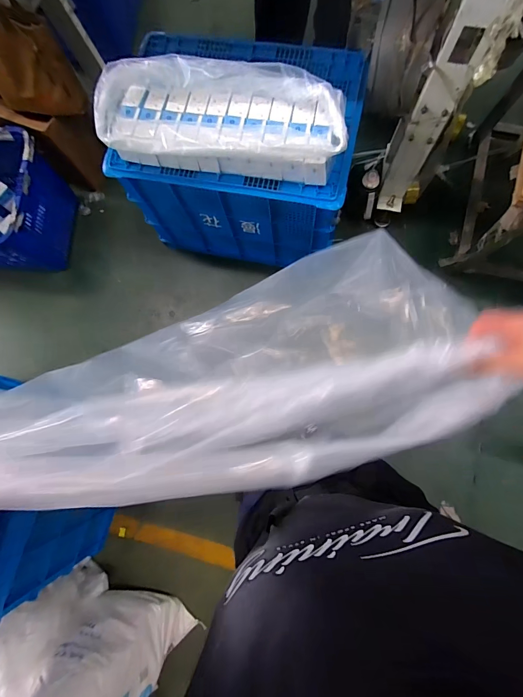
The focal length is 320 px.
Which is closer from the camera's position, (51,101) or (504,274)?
(51,101)

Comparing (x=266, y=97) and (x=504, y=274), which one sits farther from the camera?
(x=504, y=274)

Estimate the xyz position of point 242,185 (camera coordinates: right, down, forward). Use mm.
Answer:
(-60, -520, 1016)

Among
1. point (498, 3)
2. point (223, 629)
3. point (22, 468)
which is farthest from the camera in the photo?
point (498, 3)

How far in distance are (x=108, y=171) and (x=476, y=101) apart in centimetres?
160.5

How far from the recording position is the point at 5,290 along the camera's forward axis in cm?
154.4

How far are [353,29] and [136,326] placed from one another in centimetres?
148.3

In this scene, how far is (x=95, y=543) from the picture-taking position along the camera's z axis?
1.295 meters

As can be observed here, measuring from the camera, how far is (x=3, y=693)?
0.787 m

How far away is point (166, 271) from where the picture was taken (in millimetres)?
1495

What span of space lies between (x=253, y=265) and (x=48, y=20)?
1.186m

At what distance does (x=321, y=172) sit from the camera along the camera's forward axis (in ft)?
3.011

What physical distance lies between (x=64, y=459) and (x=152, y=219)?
1205 millimetres

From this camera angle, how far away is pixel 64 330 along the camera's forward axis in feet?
5.055

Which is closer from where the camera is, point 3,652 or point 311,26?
point 3,652

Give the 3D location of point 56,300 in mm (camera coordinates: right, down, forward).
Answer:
(-1005, -235, 1562)

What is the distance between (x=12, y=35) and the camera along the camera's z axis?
3.574 ft

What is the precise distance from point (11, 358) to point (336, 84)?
1.742 metres

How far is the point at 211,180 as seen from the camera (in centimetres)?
102.3

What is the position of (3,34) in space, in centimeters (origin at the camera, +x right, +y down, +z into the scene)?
(-85.6, -104.1, 105.6)

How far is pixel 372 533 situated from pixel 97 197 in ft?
6.129

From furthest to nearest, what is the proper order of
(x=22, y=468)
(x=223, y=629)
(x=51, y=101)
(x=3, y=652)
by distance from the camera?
(x=51, y=101) > (x=3, y=652) > (x=22, y=468) > (x=223, y=629)

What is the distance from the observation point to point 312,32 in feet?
5.090
